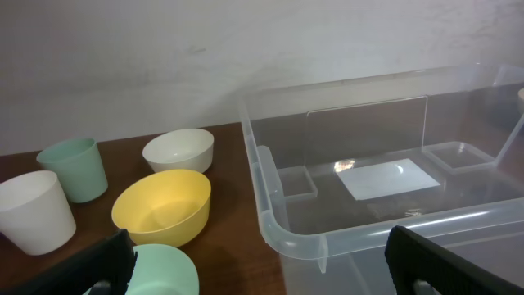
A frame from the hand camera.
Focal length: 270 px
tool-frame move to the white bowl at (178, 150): left by 15.8 centimetres, down by 15.1 centimetres, forward by 37.4 centimetres
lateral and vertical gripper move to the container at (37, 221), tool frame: left by 26.1 centimetres, down by 13.8 centimetres
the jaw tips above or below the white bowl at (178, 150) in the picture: below
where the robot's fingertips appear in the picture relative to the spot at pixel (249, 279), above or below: above
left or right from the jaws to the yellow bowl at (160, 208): left
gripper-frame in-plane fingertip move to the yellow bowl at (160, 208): left by 14.4 centimetres, down by 16.8 centimetres
